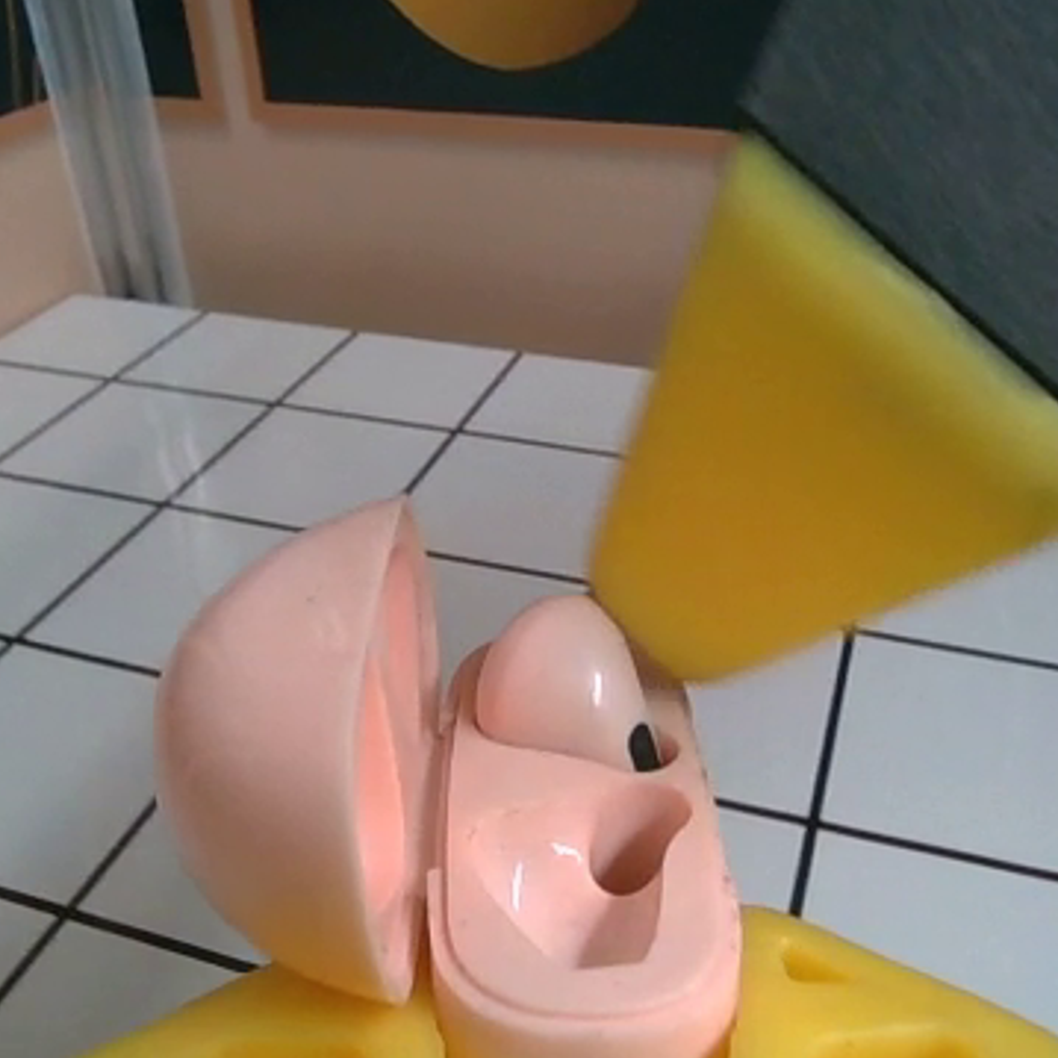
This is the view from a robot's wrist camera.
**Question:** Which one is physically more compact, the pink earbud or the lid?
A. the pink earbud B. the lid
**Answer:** A.

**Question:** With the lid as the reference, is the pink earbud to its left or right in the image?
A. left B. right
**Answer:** B.

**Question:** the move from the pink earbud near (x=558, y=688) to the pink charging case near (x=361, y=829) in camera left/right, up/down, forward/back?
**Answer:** Left: 1.1cm / down: 0.5cm / back: 2.3cm

